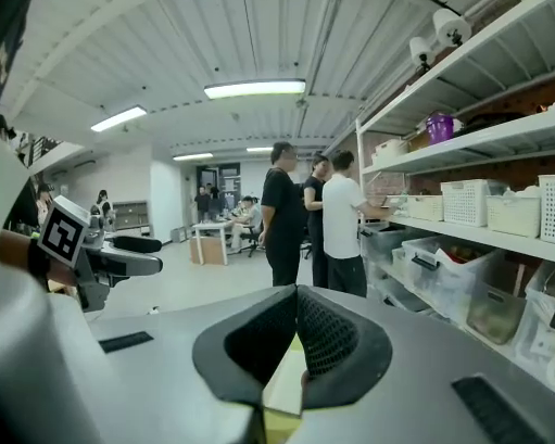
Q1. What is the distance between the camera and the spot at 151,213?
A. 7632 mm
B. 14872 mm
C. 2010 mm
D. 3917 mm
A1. D. 3917 mm

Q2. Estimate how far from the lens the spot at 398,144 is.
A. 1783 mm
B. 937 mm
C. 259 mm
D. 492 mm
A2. B. 937 mm

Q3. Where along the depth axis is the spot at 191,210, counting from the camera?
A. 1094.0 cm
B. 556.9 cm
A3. B. 556.9 cm

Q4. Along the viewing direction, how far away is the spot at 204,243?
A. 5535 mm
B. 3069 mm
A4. B. 3069 mm

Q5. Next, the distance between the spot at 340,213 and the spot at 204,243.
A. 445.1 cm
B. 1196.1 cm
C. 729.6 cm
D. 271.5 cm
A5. D. 271.5 cm

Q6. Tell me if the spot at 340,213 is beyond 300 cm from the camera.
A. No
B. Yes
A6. A. No

